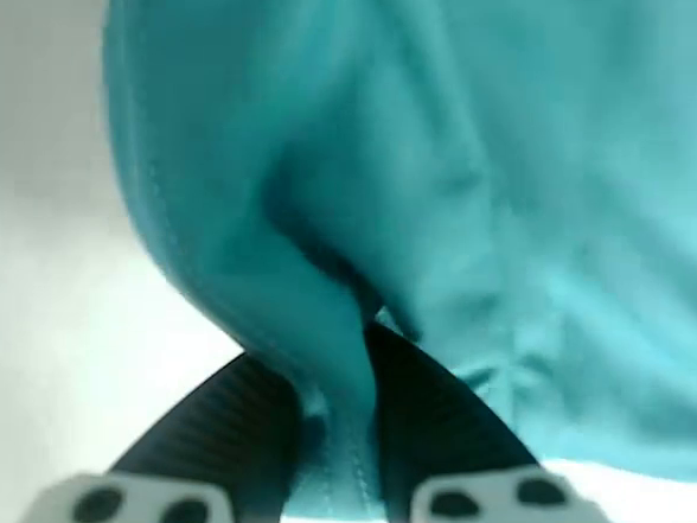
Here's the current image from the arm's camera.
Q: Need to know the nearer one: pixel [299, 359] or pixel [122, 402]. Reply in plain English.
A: It looks like pixel [299, 359] is nearer.
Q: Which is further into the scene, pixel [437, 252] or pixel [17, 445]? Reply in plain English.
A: The more distant is pixel [17, 445].
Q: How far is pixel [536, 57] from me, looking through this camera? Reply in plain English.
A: It's about 10.4 cm away.
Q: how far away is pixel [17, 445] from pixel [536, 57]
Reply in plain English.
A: Roughly 17.3 cm in a straight line.
